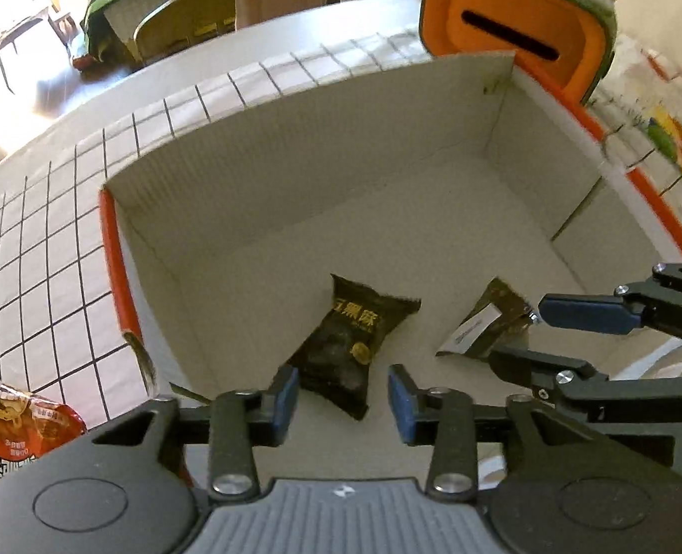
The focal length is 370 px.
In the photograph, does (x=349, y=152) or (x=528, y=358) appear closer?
(x=528, y=358)

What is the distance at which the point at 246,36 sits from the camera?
15.75 inches

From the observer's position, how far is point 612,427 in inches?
3.28

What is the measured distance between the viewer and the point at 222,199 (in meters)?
0.211

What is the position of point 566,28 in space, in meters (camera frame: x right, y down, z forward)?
(0.195, -0.217, 0.227)

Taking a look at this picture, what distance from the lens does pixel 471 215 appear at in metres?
0.269

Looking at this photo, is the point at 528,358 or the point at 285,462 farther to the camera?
the point at 285,462

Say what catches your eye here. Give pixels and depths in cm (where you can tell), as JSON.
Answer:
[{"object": "open white box", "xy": [326, 116], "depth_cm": 19.9}, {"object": "black snack packet", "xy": [350, 342], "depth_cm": 20.0}, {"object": "red snack bag", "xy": [22, 434]}, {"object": "grid-patterned tablecloth", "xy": [22, 230]}]

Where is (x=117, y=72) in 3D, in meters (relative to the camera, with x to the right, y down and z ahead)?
(-1.319, -1.215, 1.678)

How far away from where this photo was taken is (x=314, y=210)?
26.2 centimetres

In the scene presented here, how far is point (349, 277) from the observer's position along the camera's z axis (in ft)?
0.809

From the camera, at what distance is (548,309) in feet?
0.557

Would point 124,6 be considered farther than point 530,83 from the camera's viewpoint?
Yes

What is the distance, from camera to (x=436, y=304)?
239mm

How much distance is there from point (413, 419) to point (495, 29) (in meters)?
0.347

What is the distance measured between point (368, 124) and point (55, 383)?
0.291 m

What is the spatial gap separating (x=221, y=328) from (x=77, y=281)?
5.65 inches
